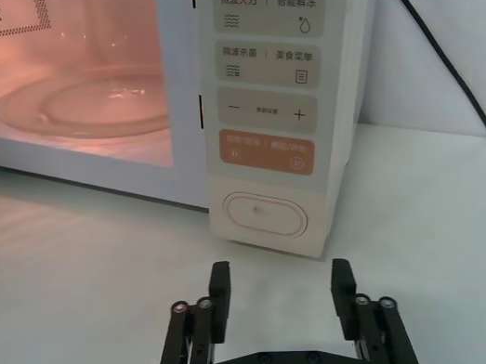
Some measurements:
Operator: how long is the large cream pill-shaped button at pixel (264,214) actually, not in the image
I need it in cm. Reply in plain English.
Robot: Looks like 5.7 cm.
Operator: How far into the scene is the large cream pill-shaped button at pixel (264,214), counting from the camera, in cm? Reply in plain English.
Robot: Maybe 24.1 cm.
